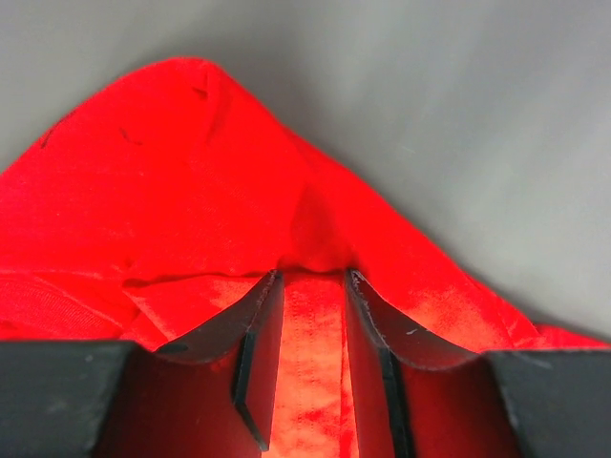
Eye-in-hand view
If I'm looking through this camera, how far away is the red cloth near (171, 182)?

The red cloth near (171, 182) sits about 13.6 cm away.

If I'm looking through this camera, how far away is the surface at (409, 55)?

The surface at (409, 55) sits about 12.1 cm away.

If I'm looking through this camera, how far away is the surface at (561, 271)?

The surface at (561, 271) sits about 16.4 cm away.

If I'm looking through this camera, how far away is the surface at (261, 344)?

The surface at (261, 344) sits about 8.4 cm away.

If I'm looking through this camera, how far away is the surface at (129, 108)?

The surface at (129, 108) sits about 12.3 cm away.

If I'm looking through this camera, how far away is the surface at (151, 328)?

The surface at (151, 328) sits about 16.0 cm away.

